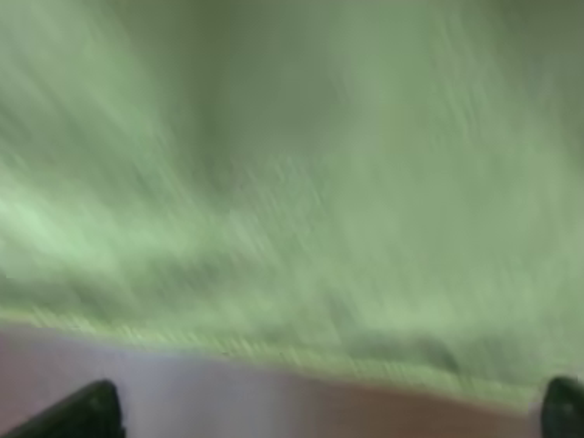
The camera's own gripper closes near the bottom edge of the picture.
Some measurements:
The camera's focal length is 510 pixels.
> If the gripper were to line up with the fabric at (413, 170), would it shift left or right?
right
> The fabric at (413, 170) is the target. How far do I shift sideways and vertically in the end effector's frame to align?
Right: 2.2 cm; up: 3.2 cm.
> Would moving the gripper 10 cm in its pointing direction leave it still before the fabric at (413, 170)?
No.
